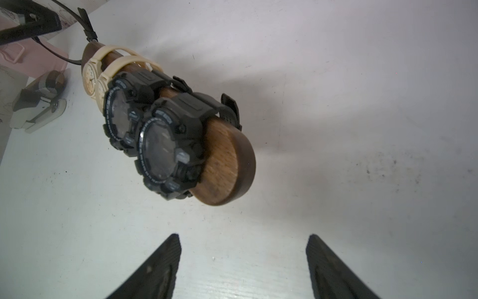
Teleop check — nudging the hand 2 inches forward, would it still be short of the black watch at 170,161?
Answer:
no
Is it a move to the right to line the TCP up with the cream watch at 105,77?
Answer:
no
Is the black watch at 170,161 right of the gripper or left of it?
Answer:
left
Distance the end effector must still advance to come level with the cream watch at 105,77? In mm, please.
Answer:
101
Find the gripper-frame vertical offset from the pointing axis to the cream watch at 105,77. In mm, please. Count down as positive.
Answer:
-74
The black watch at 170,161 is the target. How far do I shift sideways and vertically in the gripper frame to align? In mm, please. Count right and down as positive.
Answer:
(-43, -36)
